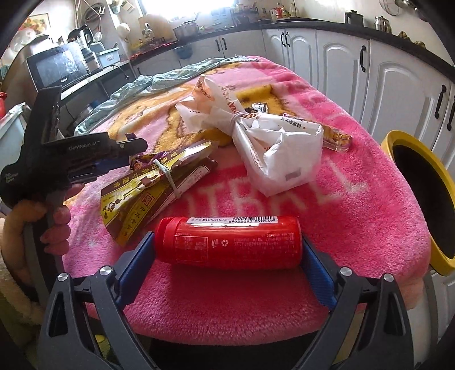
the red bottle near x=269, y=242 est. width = 3.2 cm
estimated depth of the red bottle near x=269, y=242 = 9.2 cm
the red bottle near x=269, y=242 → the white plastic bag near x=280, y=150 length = 6.3 cm
